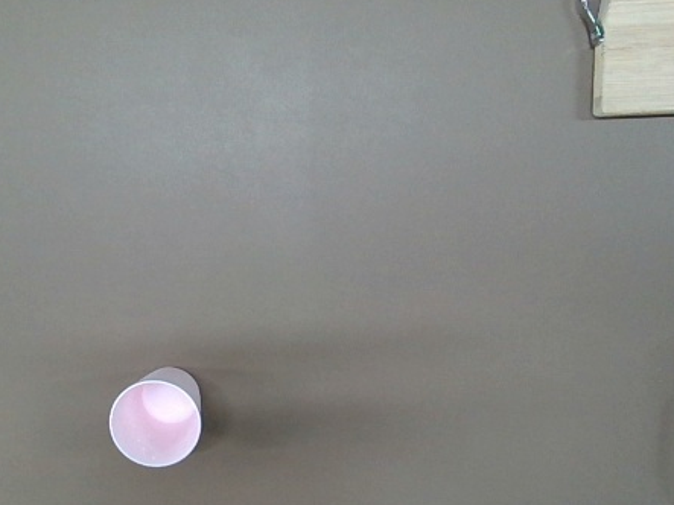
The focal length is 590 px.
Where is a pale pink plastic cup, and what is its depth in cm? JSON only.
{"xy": [155, 416], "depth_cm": 57.1}
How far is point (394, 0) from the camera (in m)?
0.512
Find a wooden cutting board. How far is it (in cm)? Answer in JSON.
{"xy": [650, 73], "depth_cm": 51.5}
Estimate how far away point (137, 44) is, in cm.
52.0
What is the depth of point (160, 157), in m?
0.536
